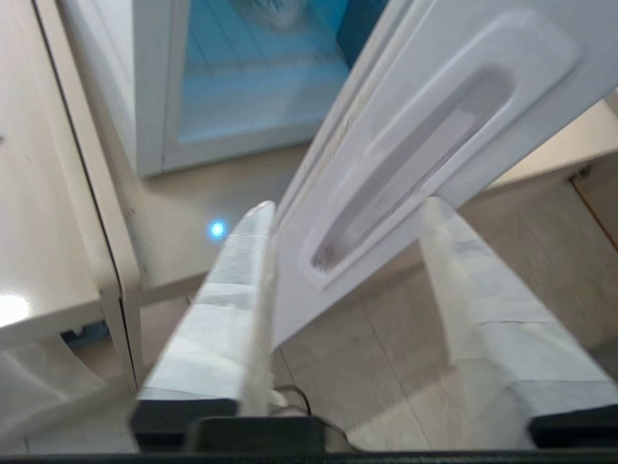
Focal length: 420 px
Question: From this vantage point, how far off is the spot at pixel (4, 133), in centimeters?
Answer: 35 centimeters

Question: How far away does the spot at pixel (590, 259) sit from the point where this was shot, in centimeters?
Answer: 177 centimeters

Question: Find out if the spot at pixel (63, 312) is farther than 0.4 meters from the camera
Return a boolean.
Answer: false

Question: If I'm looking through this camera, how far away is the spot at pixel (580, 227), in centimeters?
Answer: 182 centimeters

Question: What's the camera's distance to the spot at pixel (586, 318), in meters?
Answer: 1.65 meters

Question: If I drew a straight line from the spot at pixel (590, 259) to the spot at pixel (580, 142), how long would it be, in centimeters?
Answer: 139 centimeters

